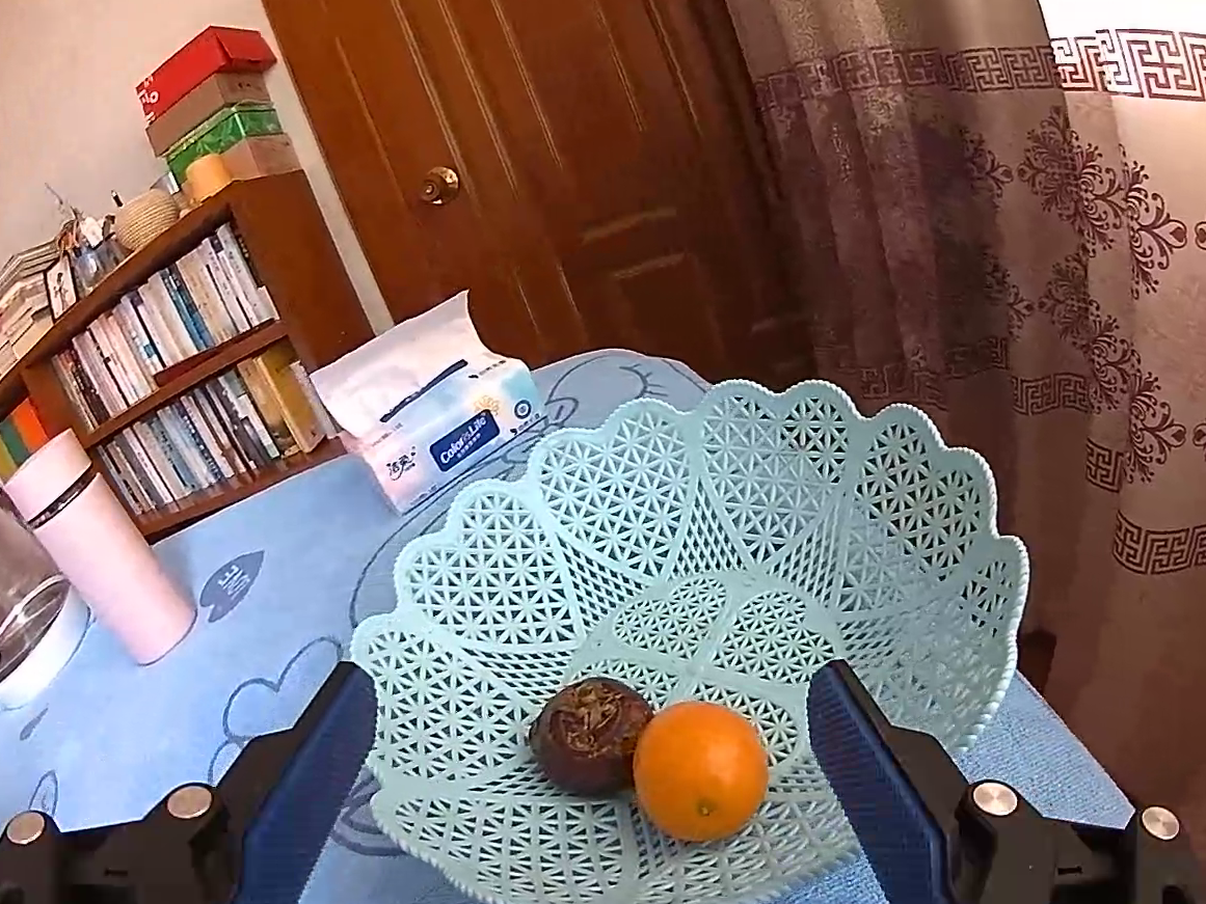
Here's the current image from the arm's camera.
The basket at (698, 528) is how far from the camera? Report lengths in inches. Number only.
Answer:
10.7
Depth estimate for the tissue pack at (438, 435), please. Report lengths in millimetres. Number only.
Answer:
402
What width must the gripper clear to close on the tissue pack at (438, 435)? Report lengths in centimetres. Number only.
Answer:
11.8
